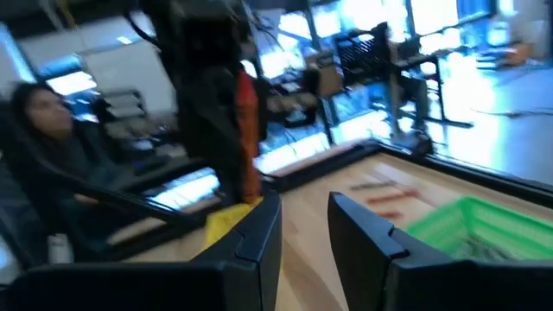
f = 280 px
**From the tips of the fingers, how far is it to the green basket at x=479, y=231?**
Distance from the claw tips to the green basket at x=479, y=231 is estimated at 36.1 centimetres.

